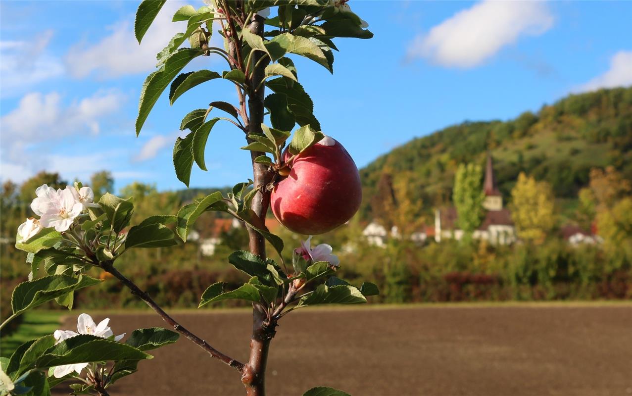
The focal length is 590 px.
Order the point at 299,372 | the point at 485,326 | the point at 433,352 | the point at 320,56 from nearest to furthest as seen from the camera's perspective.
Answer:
the point at 320,56, the point at 299,372, the point at 433,352, the point at 485,326

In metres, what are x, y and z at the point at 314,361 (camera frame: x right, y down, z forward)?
(-0.04, 3.19, 11.61)

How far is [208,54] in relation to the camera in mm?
1104

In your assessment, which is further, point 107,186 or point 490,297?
point 107,186

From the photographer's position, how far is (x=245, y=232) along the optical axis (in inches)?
1026

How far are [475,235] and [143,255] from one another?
30510mm

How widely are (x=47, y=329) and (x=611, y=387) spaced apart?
13506 millimetres

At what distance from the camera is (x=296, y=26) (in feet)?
3.72

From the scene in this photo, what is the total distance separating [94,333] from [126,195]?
2998 cm

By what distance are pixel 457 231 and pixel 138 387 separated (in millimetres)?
45877

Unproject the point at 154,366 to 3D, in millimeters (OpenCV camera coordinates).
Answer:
(-3072, 3189, 11273)

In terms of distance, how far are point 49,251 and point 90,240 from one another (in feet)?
0.30

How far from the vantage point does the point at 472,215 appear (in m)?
44.8

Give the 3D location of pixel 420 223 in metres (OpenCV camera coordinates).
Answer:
(5.64, 1.37, 31.92)

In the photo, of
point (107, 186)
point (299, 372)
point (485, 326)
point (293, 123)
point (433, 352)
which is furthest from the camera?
point (107, 186)

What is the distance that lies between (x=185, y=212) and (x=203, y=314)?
746 inches

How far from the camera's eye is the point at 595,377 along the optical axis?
1034 centimetres

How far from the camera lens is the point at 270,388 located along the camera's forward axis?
380 inches

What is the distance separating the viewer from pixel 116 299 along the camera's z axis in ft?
68.5

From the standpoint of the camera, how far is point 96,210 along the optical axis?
1.08 metres

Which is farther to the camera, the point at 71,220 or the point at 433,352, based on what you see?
the point at 433,352

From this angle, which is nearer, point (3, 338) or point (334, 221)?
point (334, 221)

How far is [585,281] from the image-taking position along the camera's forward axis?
76.4ft
